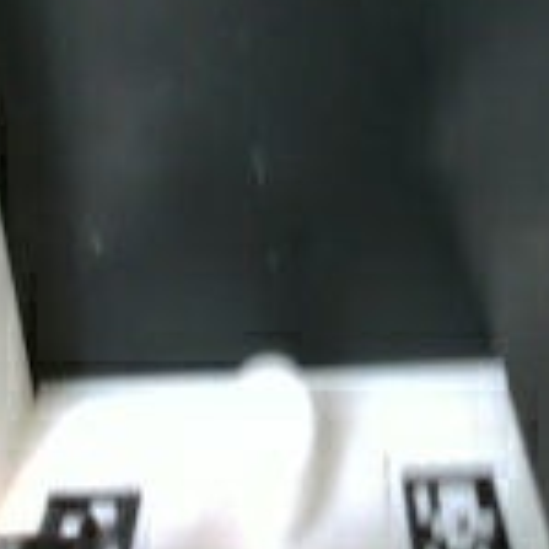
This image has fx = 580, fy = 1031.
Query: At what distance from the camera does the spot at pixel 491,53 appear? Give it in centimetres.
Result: 11.5
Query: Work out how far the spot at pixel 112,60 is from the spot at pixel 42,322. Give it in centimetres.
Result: 4.2
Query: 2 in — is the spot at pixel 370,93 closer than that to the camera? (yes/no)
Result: no
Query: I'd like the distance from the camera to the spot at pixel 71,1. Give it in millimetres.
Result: 115
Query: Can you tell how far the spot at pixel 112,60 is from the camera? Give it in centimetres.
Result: 11.8
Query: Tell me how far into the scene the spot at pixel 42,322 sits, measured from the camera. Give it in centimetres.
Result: 13.8
